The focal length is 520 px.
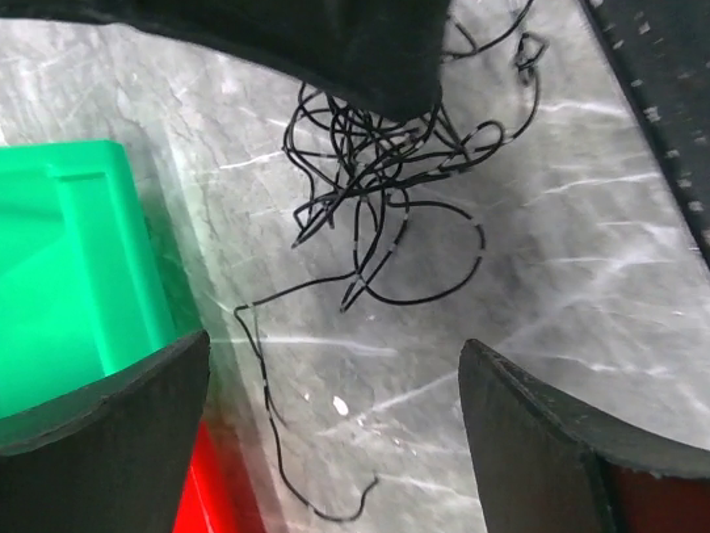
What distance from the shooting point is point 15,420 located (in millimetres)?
85

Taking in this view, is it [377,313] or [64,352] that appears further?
[64,352]

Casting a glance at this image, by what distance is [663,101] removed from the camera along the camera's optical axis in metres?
0.158

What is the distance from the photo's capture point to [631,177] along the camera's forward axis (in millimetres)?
161

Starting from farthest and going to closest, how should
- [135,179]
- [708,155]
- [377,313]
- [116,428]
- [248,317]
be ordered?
[135,179]
[248,317]
[377,313]
[708,155]
[116,428]

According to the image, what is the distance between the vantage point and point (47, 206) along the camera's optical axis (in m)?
0.231

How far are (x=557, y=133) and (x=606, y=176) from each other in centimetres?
2.1

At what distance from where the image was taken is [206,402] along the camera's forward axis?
0.230m

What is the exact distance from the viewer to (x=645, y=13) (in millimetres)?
160

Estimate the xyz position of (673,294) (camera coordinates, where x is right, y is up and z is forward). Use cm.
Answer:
(9.8, -0.9, 15.6)

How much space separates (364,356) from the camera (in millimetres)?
199

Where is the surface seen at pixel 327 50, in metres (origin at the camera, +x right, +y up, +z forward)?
(-0.006, 0.044, 0.107)

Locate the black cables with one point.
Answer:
(375, 167)

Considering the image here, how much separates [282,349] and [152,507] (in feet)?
0.359

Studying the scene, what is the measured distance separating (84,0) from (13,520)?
0.072 metres

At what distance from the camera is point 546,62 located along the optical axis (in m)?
0.172

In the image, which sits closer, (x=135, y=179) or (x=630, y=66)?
(x=630, y=66)

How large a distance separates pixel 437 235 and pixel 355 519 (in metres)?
0.117
